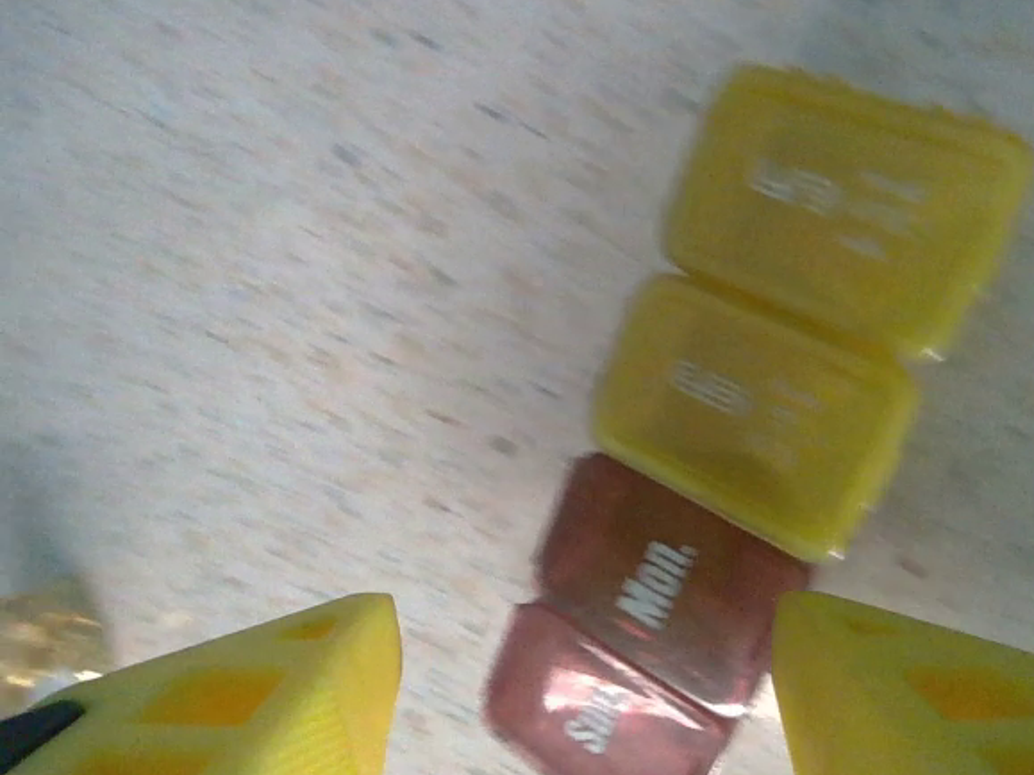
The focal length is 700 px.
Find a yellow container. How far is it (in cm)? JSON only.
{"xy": [854, 209], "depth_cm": 8.8}
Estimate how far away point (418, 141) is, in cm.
14.6
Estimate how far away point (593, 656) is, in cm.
11.0
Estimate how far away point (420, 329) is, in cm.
15.0
